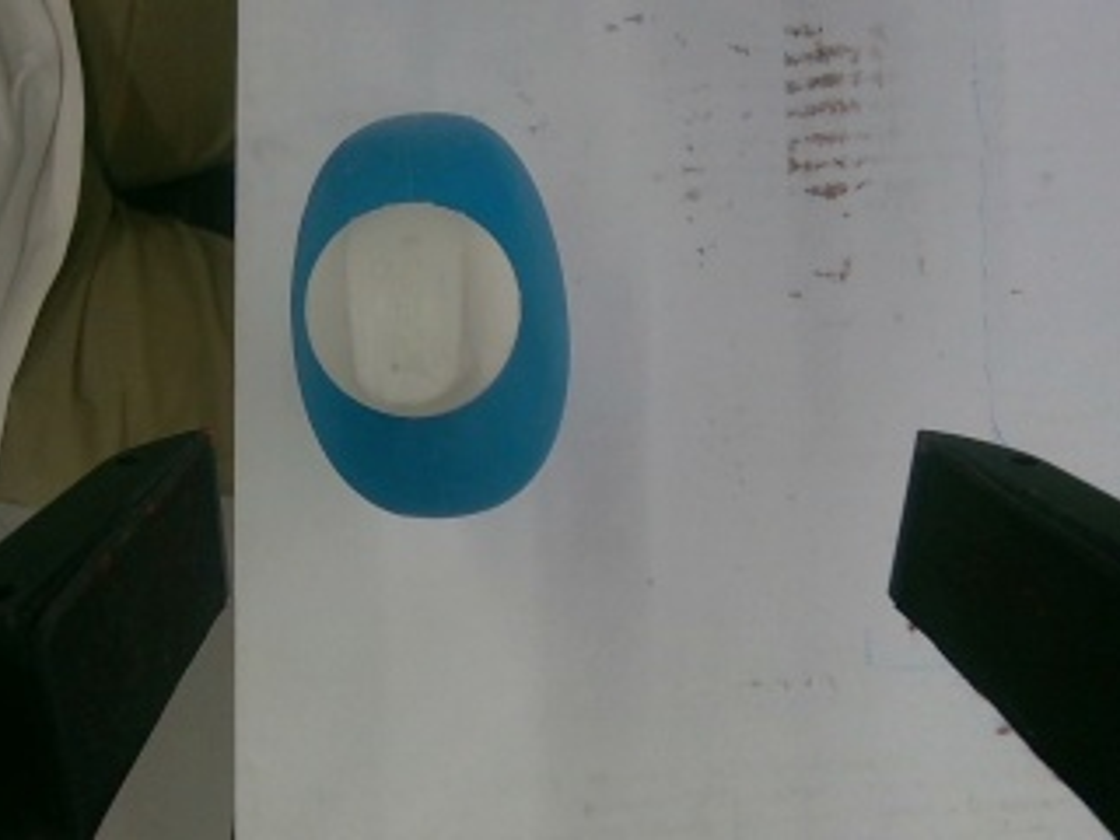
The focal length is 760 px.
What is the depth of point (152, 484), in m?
0.080
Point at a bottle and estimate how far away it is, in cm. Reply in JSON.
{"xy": [446, 449], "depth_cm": 13.5}
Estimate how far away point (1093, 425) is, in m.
0.303
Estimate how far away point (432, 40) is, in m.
0.313
